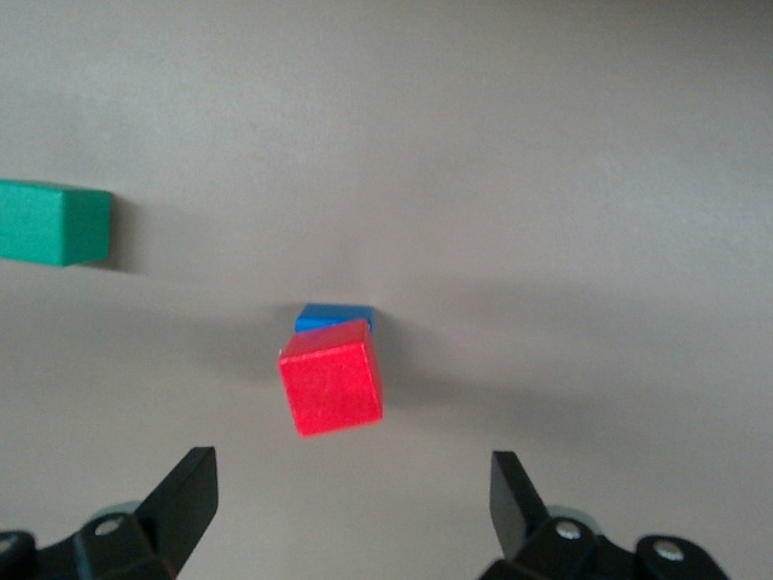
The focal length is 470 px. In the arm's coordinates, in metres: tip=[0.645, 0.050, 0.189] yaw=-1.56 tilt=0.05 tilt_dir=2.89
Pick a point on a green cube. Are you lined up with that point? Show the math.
Green cube: at (52, 224)
Going straight down, the gripper lands at: (370, 370)
Error right in the image ≈ -0.199 m
Error up in the image ≈ 0.082 m
Image right, in the arm's axes = (cos(yaw), sin(yaw)) = (cos(-1.56), sin(-1.56)) = (0.011, -1.000)
Image up, in the arm's axes = (-sin(yaw), cos(yaw)) = (1.000, 0.011)
Move = error right · image right + error up · image up = -0.199 · (0.011, -1.000) + 0.082 · (1.000, 0.011) = (0.080, 0.200) m
Target = tip + move = (0.645, 0.050) + (0.080, 0.200) = (0.725, 0.250) m
Length of the move = √(0.080² + 0.200²) = 0.215 m
Lined up (within 0.02 m)? 0.215 ≥ 0.02, so no
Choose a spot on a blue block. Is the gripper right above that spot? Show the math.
Blue block: at (318, 314)
Going straight down, the gripper lands at: (370, 370)
Error right in the image ≈ -0.038 m
Error up in the image ≈ 0.019 m
Image right, in the arm's axes = (cos(yaw), sin(yaw)) = (cos(-1.56), sin(-1.56)) = (0.011, -1.000)
Image up, in the arm's axes = (-sin(yaw), cos(yaw)) = (1.000, 0.011)
Move = error right · image right + error up · image up = -0.038 · (0.011, -1.000) + 0.019 · (1.000, 0.011) = (0.019, 0.038) m
Target = tip + move = (0.645, 0.050) + (0.019, 0.038) = (0.664, 0.088) m
Length of the move = √(0.019² + 0.038²) = 0.042 m
Lined up (within 0.02 m)? 0.042 ≥ 0.02, so no
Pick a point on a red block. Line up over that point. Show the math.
Red block: at (329, 367)
Going straight down, the gripper lands at: (370, 370)
Error right in the image ≈ -0.023 m
Error up in the image ≈ 0.001 m
Image right, in the arm's axes = (cos(yaw), sin(yaw)) = (cos(-1.56), sin(-1.56)) = (0.011, -1.000)
Image up, in the arm's axes = (-sin(yaw), cos(yaw)) = (1.000, 0.011)
Move = error right · image right + error up · image up = -0.023 · (0.011, -1.000) + 0.001 · (1.000, 0.011) = (0.001, 0.023) m
Target = tip + move = (0.645, 0.050) + (0.001, 0.023) = (0.646, 0.073) m
Length of the move = √(0.001² + 0.023²) = 0.023 m
Lined up before moving (within 0.02 m)? 0.023 ≥ 0.02, so no
